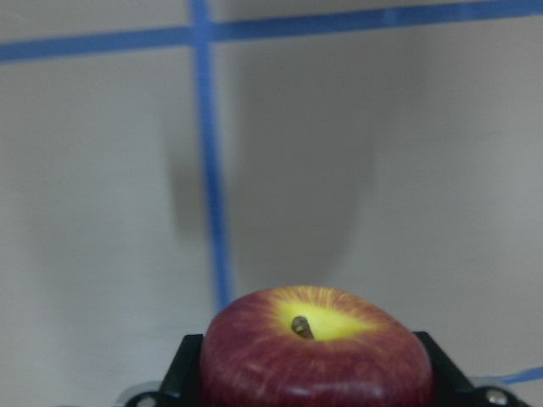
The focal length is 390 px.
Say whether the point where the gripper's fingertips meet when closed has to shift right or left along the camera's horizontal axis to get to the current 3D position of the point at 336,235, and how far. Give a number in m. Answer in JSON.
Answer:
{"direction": "right", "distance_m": 0.027}

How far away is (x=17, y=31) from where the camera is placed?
19.8cm

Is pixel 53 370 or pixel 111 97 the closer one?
pixel 111 97

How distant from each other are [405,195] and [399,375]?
0.148 meters

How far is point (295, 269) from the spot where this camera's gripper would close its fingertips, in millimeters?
92

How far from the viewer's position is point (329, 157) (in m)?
0.235

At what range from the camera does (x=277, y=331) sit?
130 mm

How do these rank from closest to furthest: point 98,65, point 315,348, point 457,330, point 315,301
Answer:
1. point 315,348
2. point 315,301
3. point 98,65
4. point 457,330

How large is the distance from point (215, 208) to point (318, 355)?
0.431 ft

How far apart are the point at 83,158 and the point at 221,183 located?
7.7 centimetres

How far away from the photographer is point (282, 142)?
22.9 cm

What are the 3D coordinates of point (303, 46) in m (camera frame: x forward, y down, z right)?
(0.217, -0.088, 0.016)

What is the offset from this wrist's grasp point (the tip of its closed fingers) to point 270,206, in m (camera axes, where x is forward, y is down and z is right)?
(0.078, -0.057, -0.015)

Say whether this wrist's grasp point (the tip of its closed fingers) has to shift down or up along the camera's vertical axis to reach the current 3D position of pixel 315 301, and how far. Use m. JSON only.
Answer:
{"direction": "up", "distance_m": 0.021}

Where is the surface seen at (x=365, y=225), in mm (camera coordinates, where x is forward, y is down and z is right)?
(248, 13, 58)

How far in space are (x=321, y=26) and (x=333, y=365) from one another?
175mm

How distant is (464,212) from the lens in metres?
0.253

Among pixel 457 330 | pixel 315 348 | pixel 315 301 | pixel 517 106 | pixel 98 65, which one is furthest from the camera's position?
pixel 457 330

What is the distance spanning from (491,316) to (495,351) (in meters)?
0.030

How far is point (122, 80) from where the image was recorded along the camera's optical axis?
210 millimetres

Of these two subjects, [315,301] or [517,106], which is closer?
[315,301]

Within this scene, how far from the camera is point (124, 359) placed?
0.253 m

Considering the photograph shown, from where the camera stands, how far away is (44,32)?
200mm

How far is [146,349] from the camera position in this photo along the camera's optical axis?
253 millimetres

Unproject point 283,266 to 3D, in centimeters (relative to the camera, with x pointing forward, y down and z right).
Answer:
(24.9, 3.9, 0.6)

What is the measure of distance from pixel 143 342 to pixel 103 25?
7.35 inches

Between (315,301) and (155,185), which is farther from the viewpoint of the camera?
(155,185)
